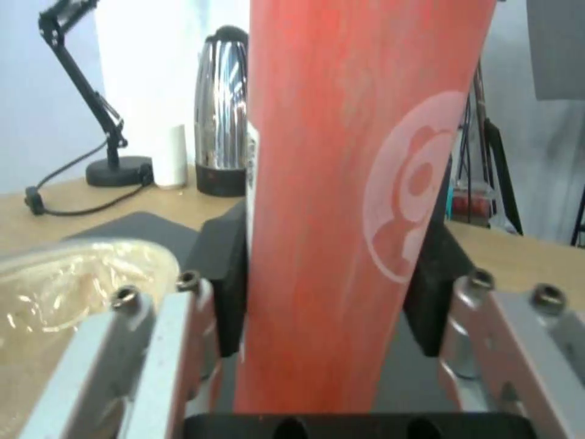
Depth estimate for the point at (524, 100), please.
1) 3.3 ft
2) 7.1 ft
2) 7.1 ft
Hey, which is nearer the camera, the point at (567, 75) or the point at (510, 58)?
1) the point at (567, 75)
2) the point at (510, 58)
1) the point at (567, 75)
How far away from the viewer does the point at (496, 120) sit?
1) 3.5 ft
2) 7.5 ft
2) 7.5 ft
